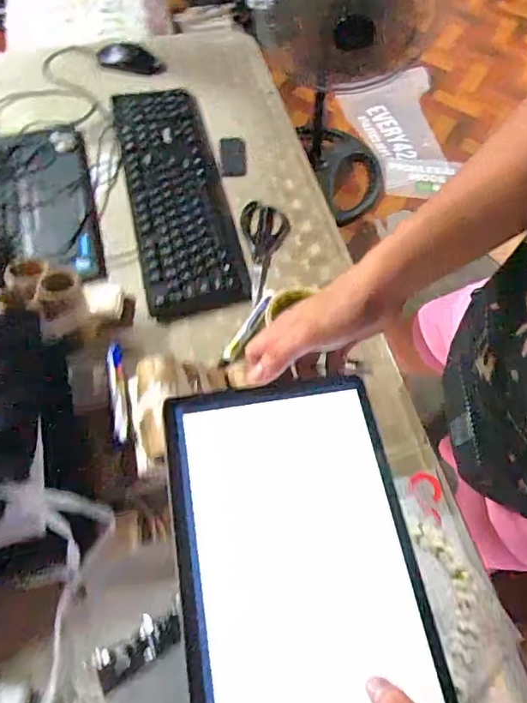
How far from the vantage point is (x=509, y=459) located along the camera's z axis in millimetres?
471

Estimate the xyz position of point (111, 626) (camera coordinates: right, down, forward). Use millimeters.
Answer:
(-140, 257, 531)

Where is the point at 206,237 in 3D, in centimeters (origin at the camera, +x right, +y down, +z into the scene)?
(-8.0, -17.3, 72.9)

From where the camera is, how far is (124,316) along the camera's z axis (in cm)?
70.4

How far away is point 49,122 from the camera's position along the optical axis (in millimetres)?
857

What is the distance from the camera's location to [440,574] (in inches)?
21.25

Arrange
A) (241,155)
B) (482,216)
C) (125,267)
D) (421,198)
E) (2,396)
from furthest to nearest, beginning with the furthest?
(421,198), (241,155), (125,267), (2,396), (482,216)

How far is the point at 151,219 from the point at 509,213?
1.783 feet

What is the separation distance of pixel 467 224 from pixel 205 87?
73.9cm

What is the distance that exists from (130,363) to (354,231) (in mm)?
1283

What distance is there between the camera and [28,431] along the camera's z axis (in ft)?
1.648

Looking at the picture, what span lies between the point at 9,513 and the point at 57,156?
0.587m

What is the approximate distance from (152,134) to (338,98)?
4.577 feet

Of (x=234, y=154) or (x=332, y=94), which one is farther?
(x=332, y=94)

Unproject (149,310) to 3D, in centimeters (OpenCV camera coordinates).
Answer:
(-15.3, -6.3, 70.4)

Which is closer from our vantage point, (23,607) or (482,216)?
(482,216)

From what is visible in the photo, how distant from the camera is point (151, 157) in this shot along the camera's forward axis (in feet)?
2.599

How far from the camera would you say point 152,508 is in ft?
1.849

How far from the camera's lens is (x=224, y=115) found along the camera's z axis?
86.5 centimetres

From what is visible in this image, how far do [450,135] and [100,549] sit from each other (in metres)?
2.125

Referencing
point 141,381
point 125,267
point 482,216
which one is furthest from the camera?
point 125,267

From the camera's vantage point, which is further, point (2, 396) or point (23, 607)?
point (23, 607)

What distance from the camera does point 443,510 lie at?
0.575 m
